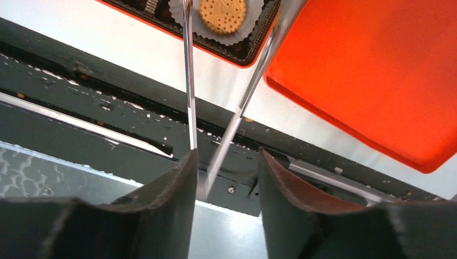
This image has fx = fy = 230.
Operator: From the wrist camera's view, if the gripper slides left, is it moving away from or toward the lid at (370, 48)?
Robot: away from
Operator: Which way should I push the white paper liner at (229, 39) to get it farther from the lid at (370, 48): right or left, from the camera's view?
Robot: left
